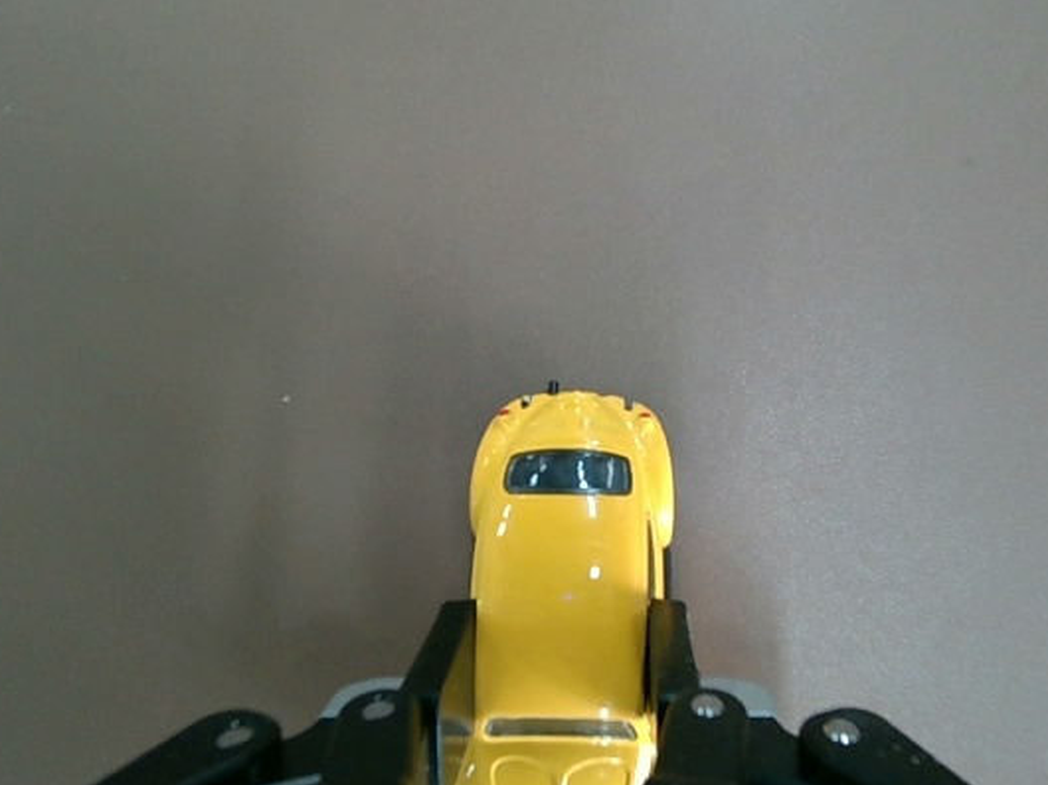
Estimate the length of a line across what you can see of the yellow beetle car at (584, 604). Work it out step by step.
Real size ≈ 3.2 cm
Endpoints: (476, 599), (647, 608)
Apparent size = sqrt((647 - 476)^2 + (608 - 599)^2) = 171 px
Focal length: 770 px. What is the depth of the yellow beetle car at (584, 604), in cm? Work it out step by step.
Depth = focal length * real size / apparent size = 770 * 3.2 / 171 = 14.4 cm
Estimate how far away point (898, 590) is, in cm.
17.7
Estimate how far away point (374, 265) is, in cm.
19.8
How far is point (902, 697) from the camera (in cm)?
17.3
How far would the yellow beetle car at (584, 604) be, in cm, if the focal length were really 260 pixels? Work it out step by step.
Depth = focal length * real size / apparent size = 260 * 3.2 / 171 = 4.9 cm
